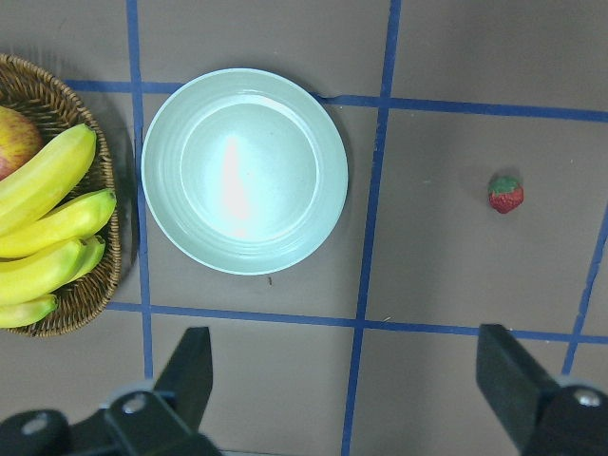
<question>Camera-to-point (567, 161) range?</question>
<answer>Around 43.4 centimetres.</answer>
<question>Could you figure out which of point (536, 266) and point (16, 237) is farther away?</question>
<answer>Point (536, 266).</answer>
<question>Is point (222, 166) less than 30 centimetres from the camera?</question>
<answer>No</answer>
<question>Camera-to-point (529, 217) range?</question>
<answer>About 45.2 centimetres.</answer>
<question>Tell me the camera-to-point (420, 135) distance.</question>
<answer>Approximately 43.1 centimetres.</answer>
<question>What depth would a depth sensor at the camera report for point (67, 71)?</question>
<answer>42.5 centimetres, roughly.</answer>
